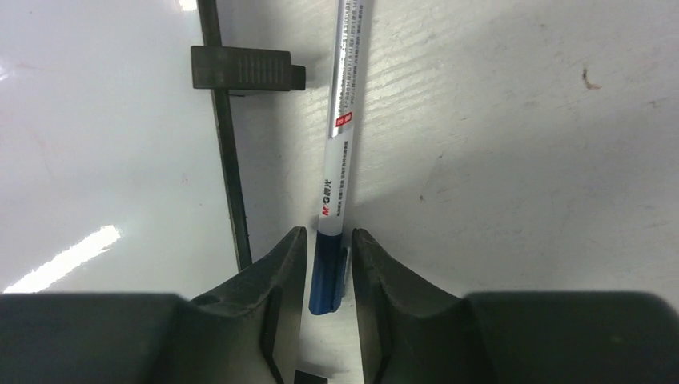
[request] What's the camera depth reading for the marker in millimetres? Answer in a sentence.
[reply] The camera's distance to the marker comes out to 148 mm.
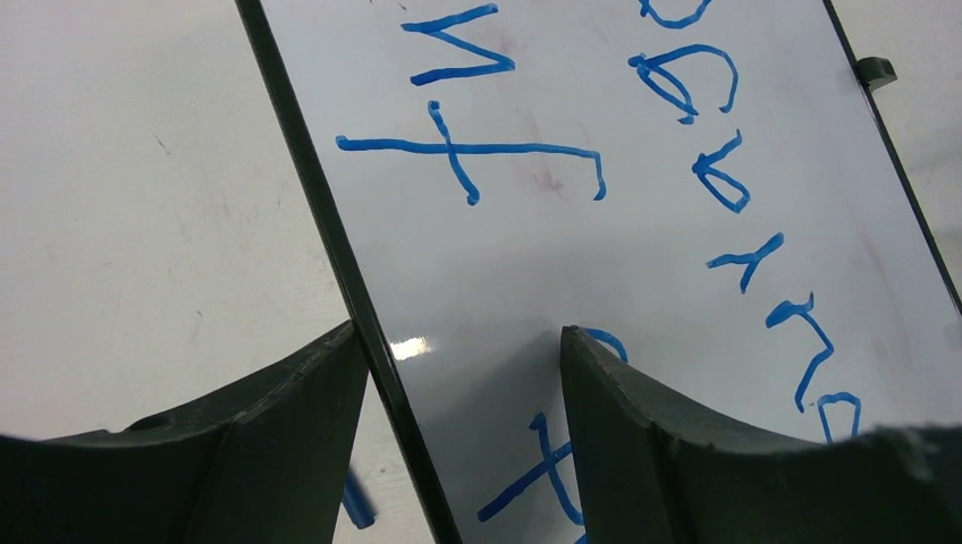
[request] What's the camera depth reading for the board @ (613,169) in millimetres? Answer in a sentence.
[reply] The camera's distance to the board comes out to 175 mm.
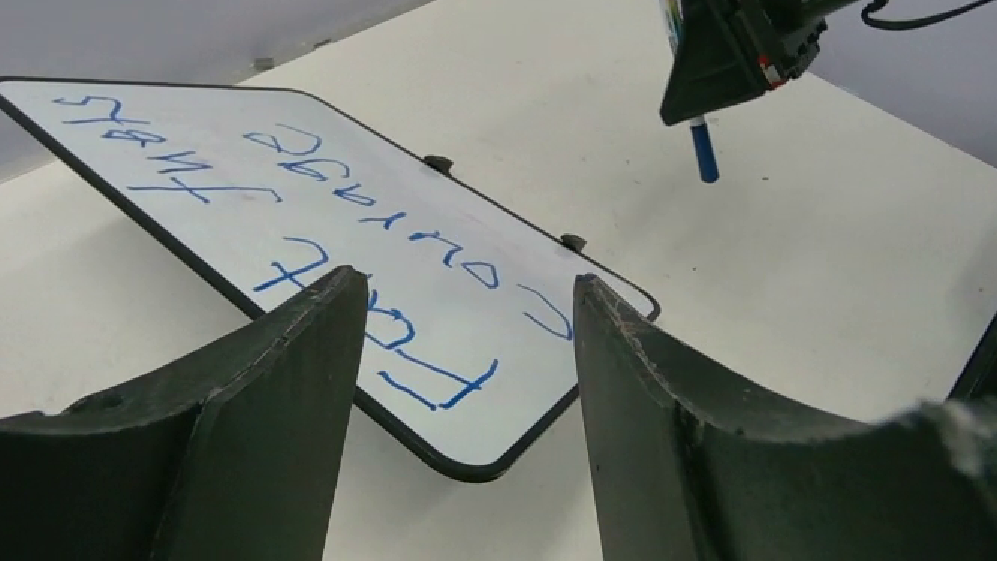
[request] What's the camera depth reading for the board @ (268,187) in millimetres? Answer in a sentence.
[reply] The camera's distance to the board comes out to 428 mm.
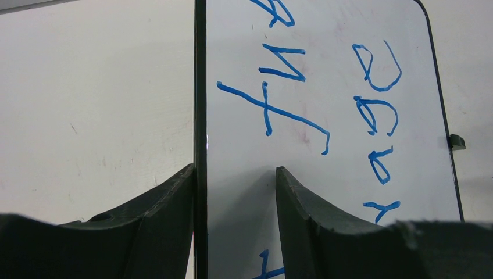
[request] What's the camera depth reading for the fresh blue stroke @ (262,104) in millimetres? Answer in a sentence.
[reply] The camera's distance to the fresh blue stroke @ (262,104) comes out to 167 mm.
